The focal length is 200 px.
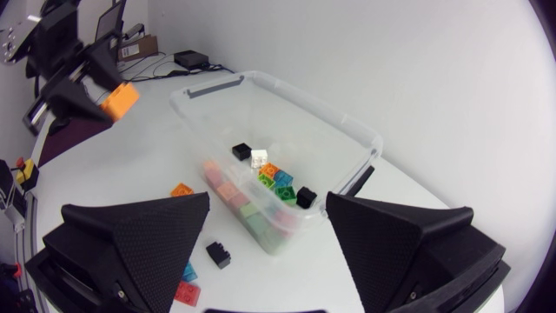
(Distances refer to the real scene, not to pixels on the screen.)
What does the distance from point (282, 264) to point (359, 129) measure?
0.756 ft

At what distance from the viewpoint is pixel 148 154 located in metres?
0.412

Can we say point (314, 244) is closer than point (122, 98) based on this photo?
No

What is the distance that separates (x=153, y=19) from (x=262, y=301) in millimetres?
2478

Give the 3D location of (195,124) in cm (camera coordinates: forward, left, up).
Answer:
(21.8, 8.6, 2.5)

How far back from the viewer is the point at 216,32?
2.812ft

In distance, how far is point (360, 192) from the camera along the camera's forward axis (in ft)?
1.273

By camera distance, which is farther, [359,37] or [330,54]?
[330,54]

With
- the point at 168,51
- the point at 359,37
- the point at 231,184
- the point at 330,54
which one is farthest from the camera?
the point at 168,51

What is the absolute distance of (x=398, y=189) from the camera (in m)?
0.399

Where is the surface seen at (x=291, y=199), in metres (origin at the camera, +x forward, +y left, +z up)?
(0.333, -0.037, -0.092)

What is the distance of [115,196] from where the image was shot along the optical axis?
30.4cm

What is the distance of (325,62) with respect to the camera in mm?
530

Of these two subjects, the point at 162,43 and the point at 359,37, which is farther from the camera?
the point at 162,43

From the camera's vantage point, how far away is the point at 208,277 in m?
0.233

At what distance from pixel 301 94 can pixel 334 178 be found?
0.149 m

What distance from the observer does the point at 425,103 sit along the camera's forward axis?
361mm

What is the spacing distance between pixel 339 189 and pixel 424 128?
0.396 metres

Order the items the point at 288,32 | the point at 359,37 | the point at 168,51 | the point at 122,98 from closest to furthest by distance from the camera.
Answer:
the point at 122,98
the point at 359,37
the point at 288,32
the point at 168,51

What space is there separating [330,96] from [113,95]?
0.552 m

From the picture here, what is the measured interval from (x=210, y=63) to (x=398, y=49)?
939 millimetres

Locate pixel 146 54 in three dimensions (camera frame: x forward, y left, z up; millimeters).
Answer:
(1657, 1334, 993)

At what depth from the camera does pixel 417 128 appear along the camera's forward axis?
0.399m
